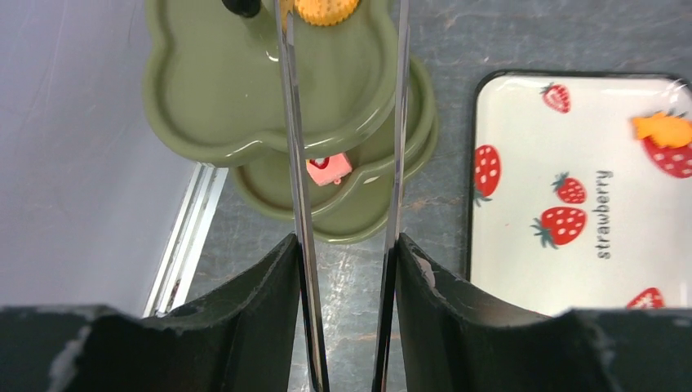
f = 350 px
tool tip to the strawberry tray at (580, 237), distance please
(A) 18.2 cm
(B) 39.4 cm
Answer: (B)
